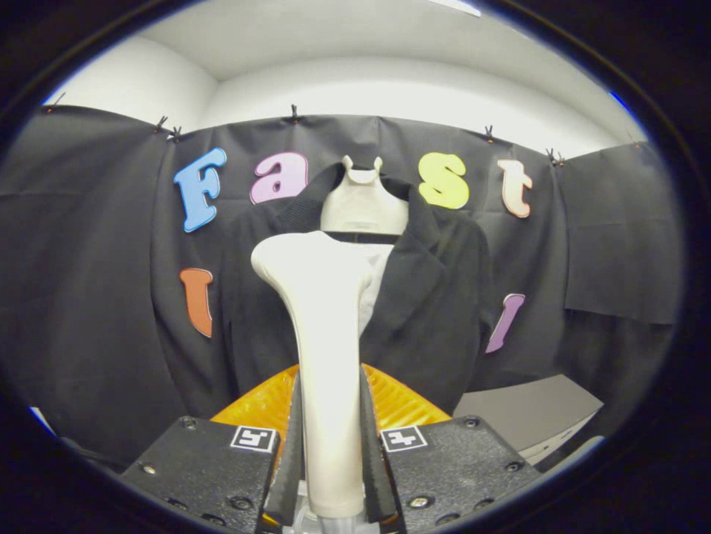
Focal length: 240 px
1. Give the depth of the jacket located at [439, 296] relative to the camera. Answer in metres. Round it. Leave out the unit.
0.30
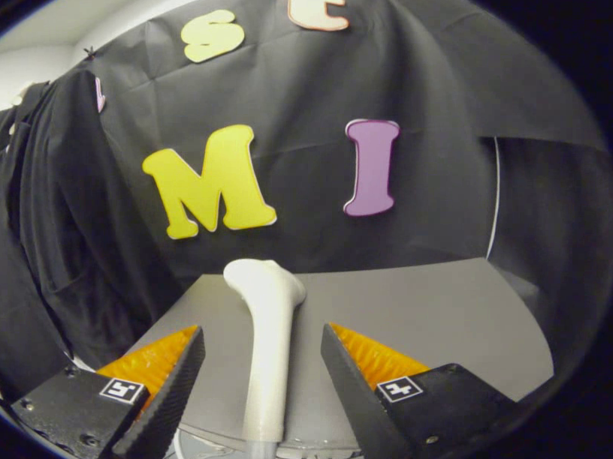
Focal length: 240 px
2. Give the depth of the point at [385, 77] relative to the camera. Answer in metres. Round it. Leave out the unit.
0.51
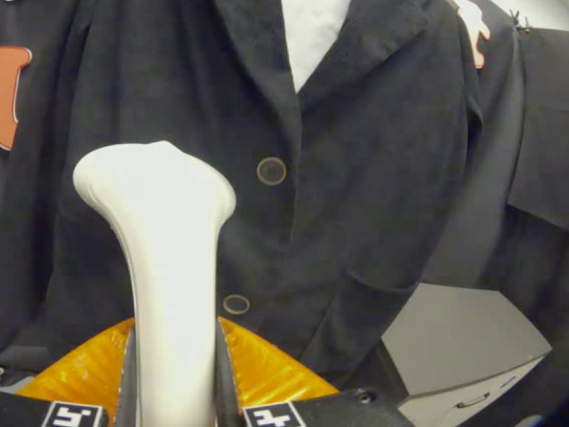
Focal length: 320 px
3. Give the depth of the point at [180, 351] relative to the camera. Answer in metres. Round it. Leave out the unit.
0.11
